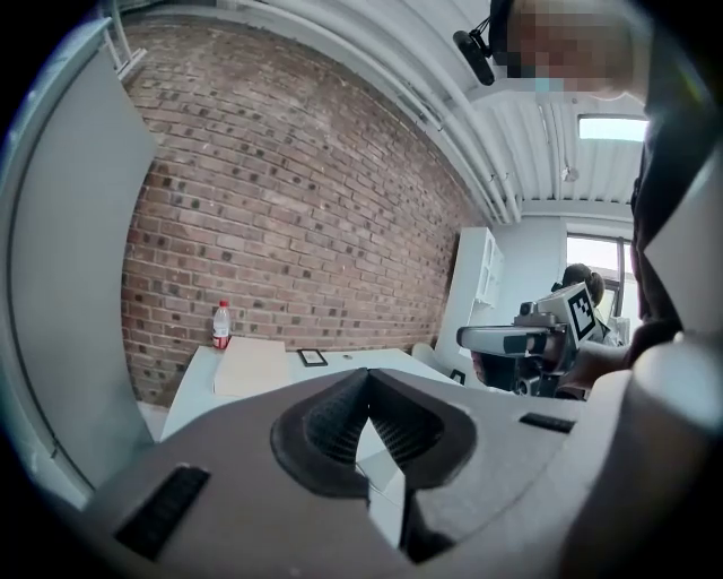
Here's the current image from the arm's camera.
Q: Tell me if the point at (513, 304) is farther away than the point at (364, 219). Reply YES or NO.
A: YES
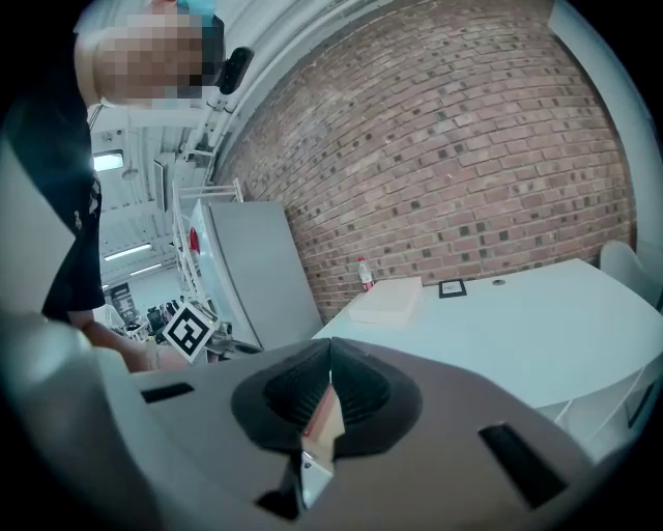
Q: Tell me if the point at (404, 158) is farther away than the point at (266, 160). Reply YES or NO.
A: NO
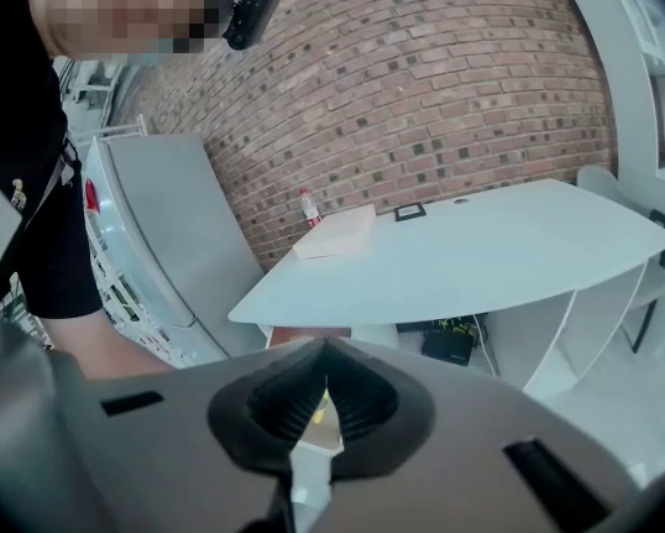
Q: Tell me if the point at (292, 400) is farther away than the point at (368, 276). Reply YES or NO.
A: NO
